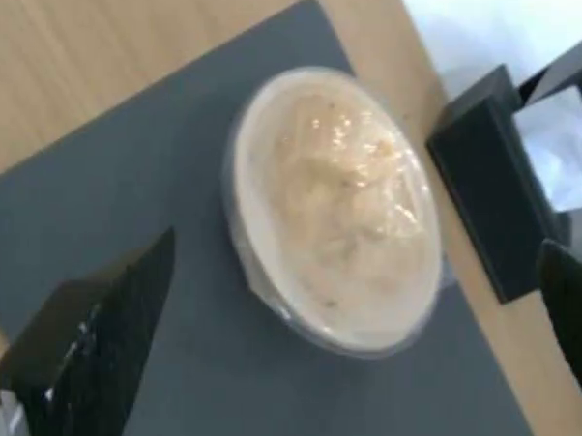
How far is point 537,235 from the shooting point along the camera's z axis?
55.1cm

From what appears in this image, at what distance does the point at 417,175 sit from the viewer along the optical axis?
0.39m

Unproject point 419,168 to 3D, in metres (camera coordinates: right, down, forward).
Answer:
(0.107, -0.030, 0.387)

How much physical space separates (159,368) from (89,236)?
6.4cm

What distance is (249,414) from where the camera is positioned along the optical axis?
285 millimetres

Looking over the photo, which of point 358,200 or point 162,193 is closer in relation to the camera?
point 162,193

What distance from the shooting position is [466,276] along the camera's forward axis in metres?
0.55

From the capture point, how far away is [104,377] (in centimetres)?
9.4

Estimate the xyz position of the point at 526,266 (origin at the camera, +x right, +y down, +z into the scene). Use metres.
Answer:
(0.296, 0.045, 0.568)

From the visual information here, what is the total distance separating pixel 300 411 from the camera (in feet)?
1.02

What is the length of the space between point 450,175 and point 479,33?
18.9cm

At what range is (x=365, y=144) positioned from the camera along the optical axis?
371 mm

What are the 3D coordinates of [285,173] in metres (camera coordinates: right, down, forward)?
(-0.003, -0.023, 0.327)

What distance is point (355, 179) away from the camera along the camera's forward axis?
14.90 inches

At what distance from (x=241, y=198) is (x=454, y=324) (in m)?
0.34

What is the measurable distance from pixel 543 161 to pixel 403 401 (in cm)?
33.2

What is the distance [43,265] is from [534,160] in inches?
21.70

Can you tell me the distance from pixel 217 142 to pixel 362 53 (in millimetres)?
262

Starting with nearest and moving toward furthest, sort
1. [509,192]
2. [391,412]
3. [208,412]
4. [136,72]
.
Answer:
[208,412] < [136,72] < [391,412] < [509,192]

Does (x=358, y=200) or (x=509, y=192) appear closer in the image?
(x=358, y=200)

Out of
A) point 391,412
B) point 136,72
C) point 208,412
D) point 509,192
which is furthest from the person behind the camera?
point 509,192

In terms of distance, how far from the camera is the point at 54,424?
0.08 m

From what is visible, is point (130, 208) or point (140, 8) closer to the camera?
point (130, 208)
